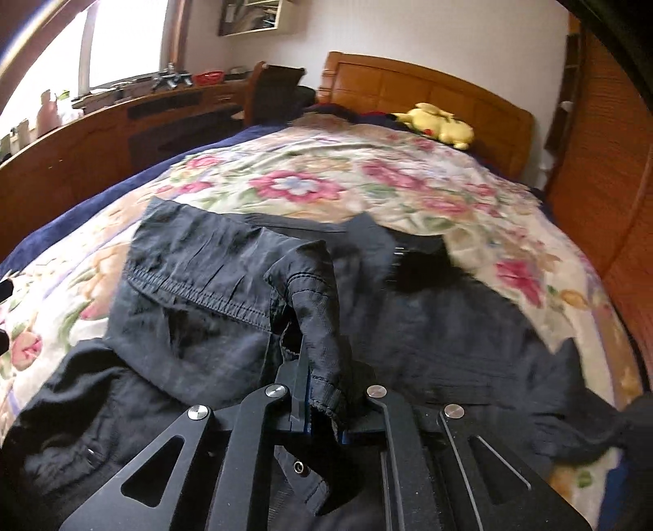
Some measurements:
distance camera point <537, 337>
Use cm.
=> 24.5
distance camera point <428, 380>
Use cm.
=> 21.4
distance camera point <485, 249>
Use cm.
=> 42.5
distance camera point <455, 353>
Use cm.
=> 23.5
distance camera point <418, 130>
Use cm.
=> 108.8
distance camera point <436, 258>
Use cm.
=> 32.2
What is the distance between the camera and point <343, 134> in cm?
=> 98.4
